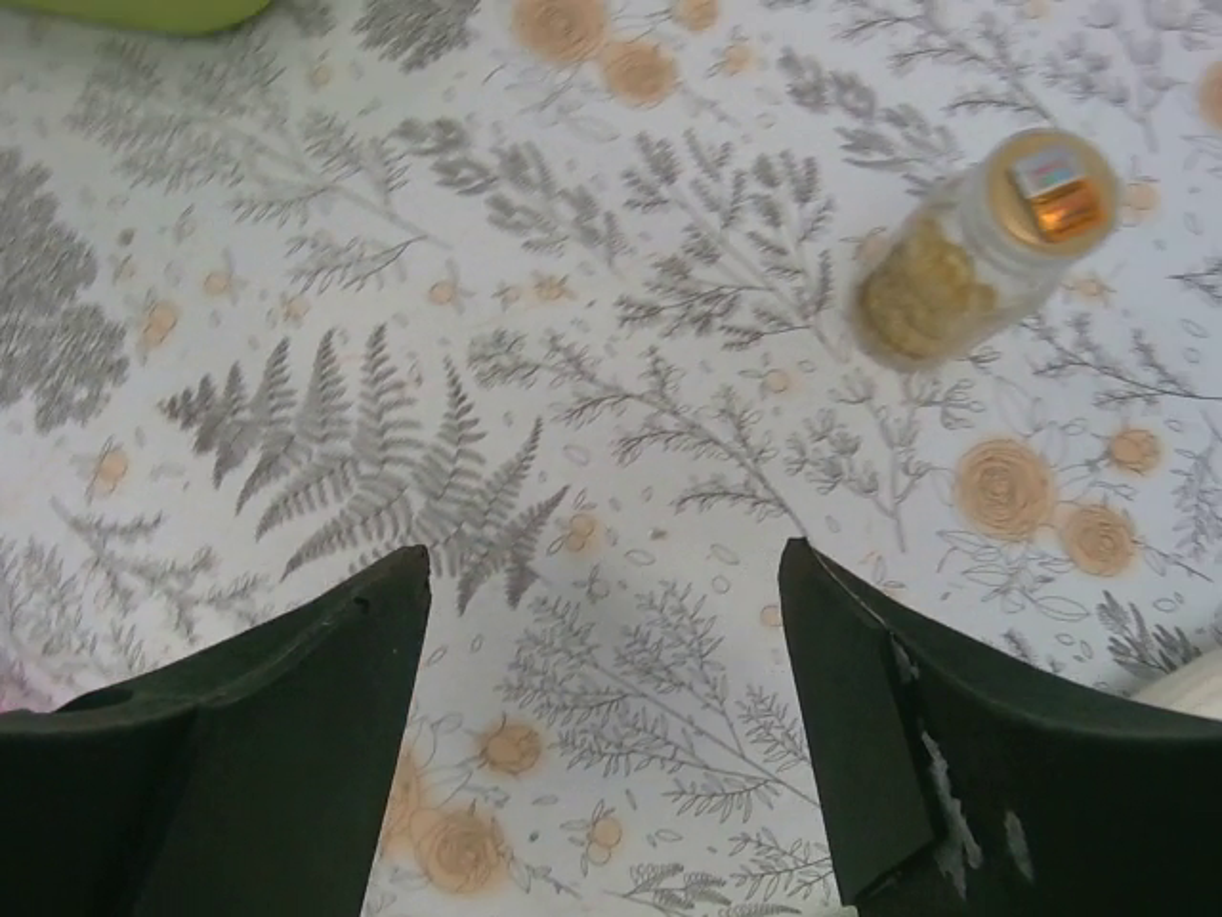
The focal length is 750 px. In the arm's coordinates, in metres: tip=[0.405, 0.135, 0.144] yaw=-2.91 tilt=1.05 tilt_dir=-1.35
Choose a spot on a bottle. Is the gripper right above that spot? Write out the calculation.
Bottle: at (990, 243)
Spot straight below the gripper: (600, 581)
Error right in the image ≈ 0.108 m
Error up in the image ≈ 0.091 m
Image right, in the arm's axes = (cos(yaw), sin(yaw)) = (cos(-2.91), sin(-2.91)) = (-0.973, -0.230)
Image up, in the arm's axes = (-sin(yaw), cos(yaw)) = (0.230, -0.973)
Move = error right × image right + error up × image up = 0.108 × (-0.973, -0.230) + 0.091 × (0.230, -0.973) = (-0.084, -0.113) m
Goal = tip + move = (0.405, 0.135) + (-0.084, -0.113) = (0.321, 0.022) m
Distance to move = √((-0.084)² + (-0.113)²) = 0.141 m
Lined up (within 0.02 m)? 0.141 ≥ 0.02, so no
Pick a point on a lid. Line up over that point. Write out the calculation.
Lid: at (1051, 186)
Spot straight below the gripper: (600, 581)
Error right in the image ≈ 0.121 m
Error up in the image ≈ 0.104 m
Image right, in the arm's axes = (cos(yaw), sin(yaw)) = (cos(-2.91), sin(-2.91)) = (-0.973, -0.230)
Image up, in the arm's axes = (-sin(yaw), cos(yaw)) = (0.230, -0.973)
Move = error right × image right + error up × image up = 0.121 × (-0.973, -0.230) + 0.104 × (0.230, -0.973) = (-0.094, -0.129) m
Goal = tip + move = (0.405, 0.135) + (-0.094, -0.129) = (0.311, 0.006) m
Distance to move = √((-0.094)² + (-0.129)²) = 0.160 m
Lined up already (within 0.02 m)? 0.160 ≥ 0.02, so no
